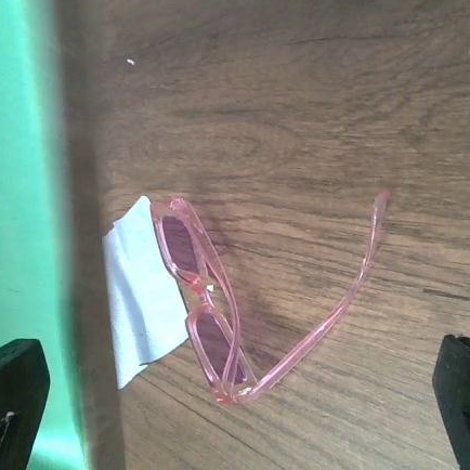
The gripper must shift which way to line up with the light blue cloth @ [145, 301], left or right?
Left
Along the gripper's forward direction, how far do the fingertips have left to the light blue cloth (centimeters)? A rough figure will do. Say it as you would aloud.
Twenty-two centimetres
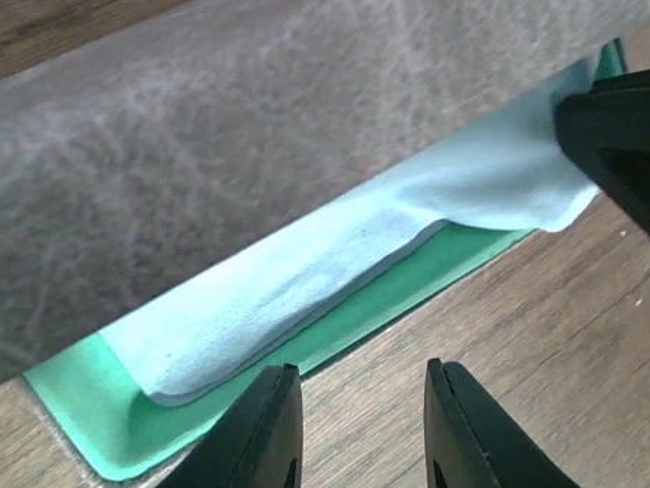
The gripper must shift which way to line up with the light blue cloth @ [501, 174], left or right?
Right
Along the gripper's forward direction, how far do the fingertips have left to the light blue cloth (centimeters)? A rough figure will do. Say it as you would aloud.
Six centimetres
